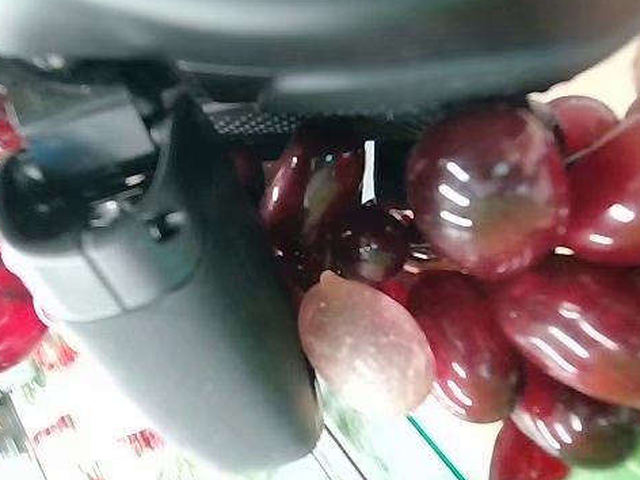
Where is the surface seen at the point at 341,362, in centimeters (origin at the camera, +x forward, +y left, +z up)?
(9.1, -0.5, -2.8)

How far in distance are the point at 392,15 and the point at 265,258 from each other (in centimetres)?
4.9

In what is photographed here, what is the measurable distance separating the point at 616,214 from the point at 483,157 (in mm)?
24

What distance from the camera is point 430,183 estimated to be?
0.079 metres

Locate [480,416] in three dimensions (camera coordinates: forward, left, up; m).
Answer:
(0.093, -0.036, -0.040)

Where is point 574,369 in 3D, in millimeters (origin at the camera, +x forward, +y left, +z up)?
(75, -45, -23)

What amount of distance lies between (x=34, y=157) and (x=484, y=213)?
72 mm

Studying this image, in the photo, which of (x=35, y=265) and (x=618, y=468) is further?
(x=618, y=468)

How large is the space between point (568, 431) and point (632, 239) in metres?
0.040

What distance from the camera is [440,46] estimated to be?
56mm

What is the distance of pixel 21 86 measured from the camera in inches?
2.15

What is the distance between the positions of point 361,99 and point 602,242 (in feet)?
0.161

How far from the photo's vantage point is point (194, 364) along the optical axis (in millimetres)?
75

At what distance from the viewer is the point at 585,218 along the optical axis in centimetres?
7.6

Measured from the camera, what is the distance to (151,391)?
0.253 feet

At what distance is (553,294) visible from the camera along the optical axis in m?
0.077

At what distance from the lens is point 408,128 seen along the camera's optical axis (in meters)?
0.091

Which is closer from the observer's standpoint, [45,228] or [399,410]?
[45,228]

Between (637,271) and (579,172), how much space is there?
2.0cm

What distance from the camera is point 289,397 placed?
0.308 ft
